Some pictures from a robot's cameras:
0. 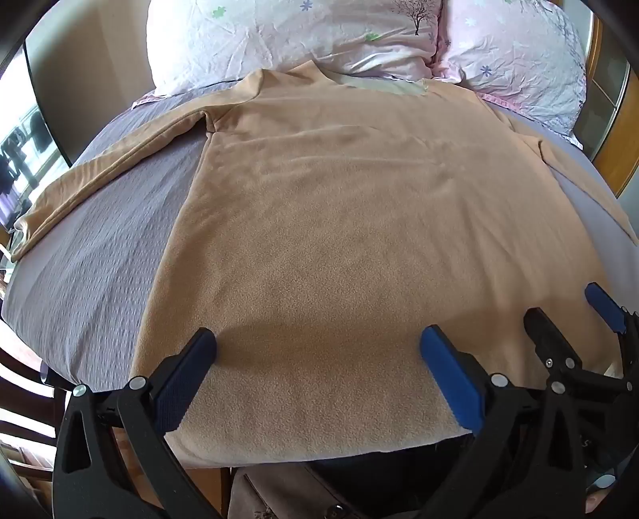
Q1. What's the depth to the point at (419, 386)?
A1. 9.8 centimeters

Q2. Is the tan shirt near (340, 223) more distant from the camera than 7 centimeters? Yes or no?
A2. Yes

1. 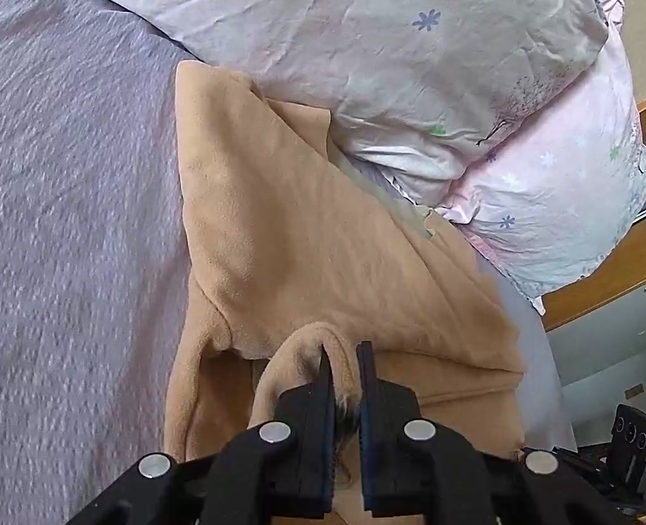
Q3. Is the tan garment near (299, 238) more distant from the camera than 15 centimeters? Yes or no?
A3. Yes

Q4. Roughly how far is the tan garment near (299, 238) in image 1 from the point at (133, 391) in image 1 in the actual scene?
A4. 12.4 centimeters

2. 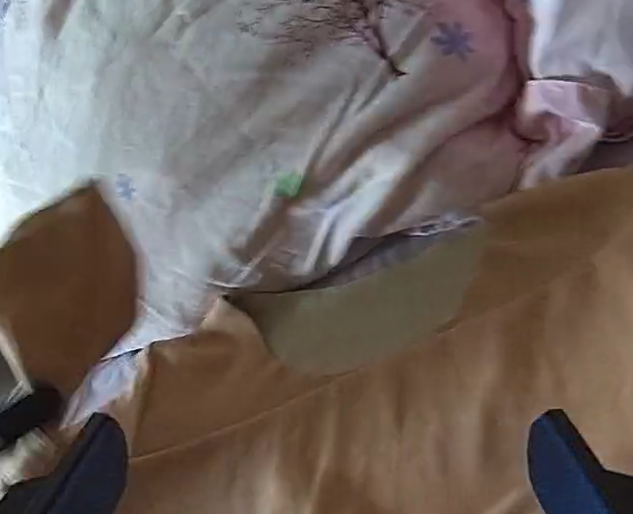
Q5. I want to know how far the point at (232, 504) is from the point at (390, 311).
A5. 14.4 centimeters

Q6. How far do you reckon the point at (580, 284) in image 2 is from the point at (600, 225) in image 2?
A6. 3.6 centimeters

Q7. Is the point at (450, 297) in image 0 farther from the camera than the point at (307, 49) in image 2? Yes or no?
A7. No

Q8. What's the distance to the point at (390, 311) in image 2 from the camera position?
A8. 34.7 centimeters

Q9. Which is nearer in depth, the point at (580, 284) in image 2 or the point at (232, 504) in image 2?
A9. The point at (580, 284) in image 2

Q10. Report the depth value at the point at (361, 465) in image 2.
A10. 27.3 centimeters

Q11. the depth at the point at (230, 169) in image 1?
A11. 18.1 centimeters

